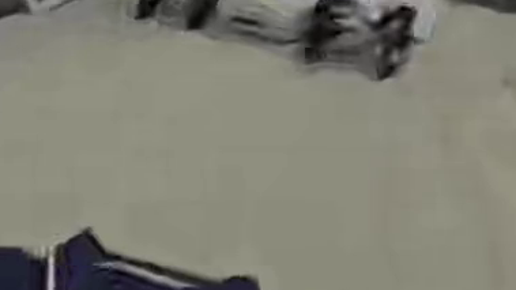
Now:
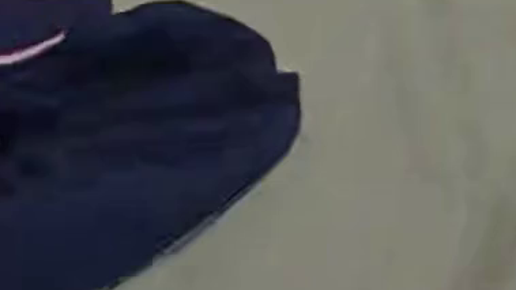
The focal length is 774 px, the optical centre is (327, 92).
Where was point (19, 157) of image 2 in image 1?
out of view
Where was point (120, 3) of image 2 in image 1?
out of view
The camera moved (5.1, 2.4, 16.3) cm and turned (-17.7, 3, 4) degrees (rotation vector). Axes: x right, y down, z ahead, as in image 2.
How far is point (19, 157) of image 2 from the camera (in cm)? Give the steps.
Same point in image 1: out of view, so can't triangulate
Estimated depth ≈ 34.1 cm
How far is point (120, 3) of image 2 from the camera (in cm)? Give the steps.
Same point in image 1: out of view, so can't triangulate
Estimated depth ≈ 47.1 cm
